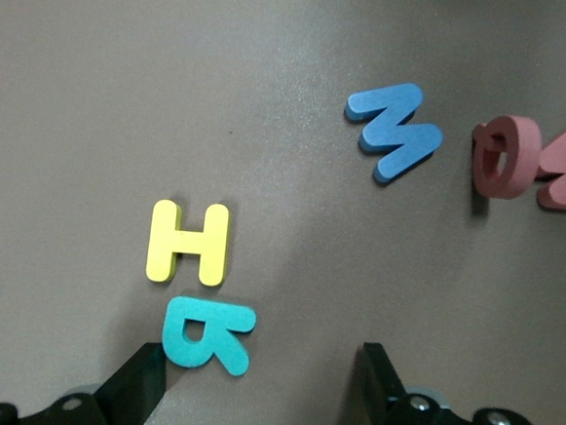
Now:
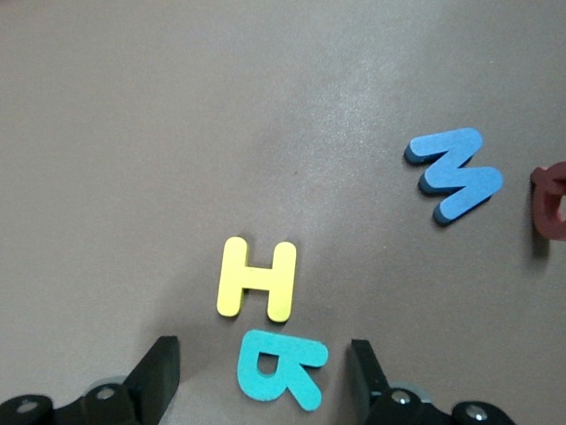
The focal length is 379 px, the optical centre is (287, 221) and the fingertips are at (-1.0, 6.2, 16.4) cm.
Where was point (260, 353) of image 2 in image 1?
[186, 320]
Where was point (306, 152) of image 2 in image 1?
[241, 110]
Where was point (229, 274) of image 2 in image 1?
[158, 238]
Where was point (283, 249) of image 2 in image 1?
[214, 211]
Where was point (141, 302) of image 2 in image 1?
[69, 271]
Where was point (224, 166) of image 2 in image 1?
[155, 126]
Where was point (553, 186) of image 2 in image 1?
[491, 143]
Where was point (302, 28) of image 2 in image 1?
out of view
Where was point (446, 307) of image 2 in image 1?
[384, 268]
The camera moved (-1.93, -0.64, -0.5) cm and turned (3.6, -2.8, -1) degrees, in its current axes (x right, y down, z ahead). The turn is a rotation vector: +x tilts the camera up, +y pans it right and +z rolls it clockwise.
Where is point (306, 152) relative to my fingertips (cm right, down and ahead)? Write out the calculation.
Match in image 1: (241, 110)
Lens distortion: small
With the camera's turn undone = (241, 110) rotated by (-3.6, 2.8, 1) degrees = (262, 135)
Disparity in x = 262 − 306 = -44 px
Pixels from centre = 262 − 287 = -25 px
Depth = (focal length × move right − pixels from centre × move ahead) / disparity = (379 × (-1.93) − (-25) × (-0.5)) / (-44) = (-731.47 − 12.5) / (-44) = -743.97 / (-44) = 16.9 cm
Right of the camera = (x − centre x) × depth / focal length = (306 − 287) × 16.9 / 379 = 0.8 cm
Down from the camera = (y − centre y) × depth / focal length = (152 − 221) × 16.9 / 379 = -3.1 cm
From the fingertips = (right, down, depth) − fingertips = (0.8, -3.1, 16.9) − (-1.0, 6.2, 16.4) = (1.8, -9.3, 0.5) cm
Between the fingers? no
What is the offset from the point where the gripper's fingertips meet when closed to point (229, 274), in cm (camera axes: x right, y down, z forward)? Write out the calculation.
Match in image 1: (158, 238)
Lens distortion: small
With the camera's turn undone = (158, 238) rotated by (-3.6, 2.8, 1) degrees = (177, 259)
Disparity in x = 177 − 229 = -52 px
Pixels from centre = 177 − 287 = -110 px
Depth = (focal length × move right − pixels from centre × move ahead) / disparity = (379 × (-1.93) − (-110) × (-0.5)) / (-52) = (-731.47 − 55) / (-52) = -786.47 / (-52) = 15.1 cm
Right of the camera = (x − centre x) × depth / focal length = (229 − 287) × 15.1 / 379 = -2.3 cm
Down from the camera = (y − centre y) × depth / focal length = (274 − 221) × 15.1 / 379 = 2.1 cm
From the fingertips = (right, down, depth) − fingertips = (-2.3, 2.1, 15.1) − (-1.0, 6.2, 16.4) = (-1.3, -4.1, -1.3) cm
Between the fingers? no
